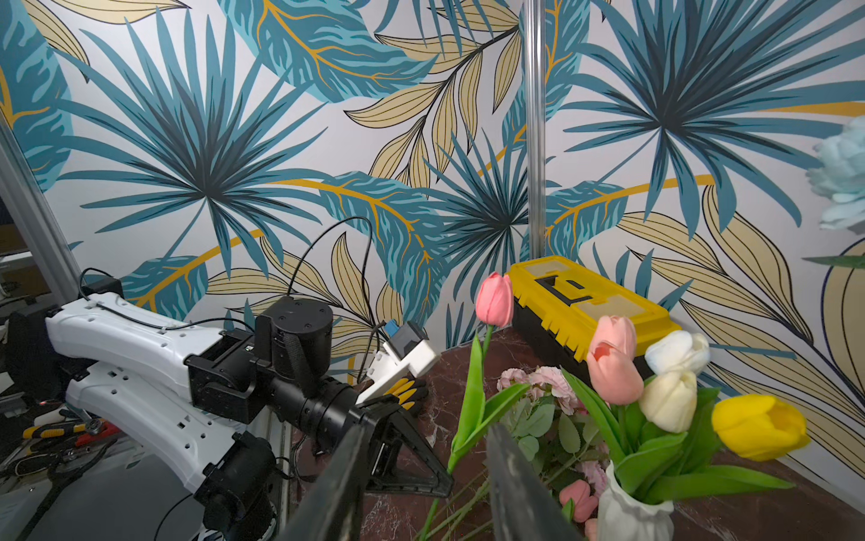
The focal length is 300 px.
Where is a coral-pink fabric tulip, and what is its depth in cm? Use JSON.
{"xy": [617, 382], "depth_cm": 21.8}
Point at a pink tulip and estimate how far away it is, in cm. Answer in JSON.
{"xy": [578, 491], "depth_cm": 40.4}
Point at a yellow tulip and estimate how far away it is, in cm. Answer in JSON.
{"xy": [758, 425], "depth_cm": 18.3}
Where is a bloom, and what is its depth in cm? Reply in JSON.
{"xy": [668, 401], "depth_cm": 21.4}
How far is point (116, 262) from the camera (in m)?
0.569
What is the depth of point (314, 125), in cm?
62.1
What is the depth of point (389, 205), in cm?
72.2
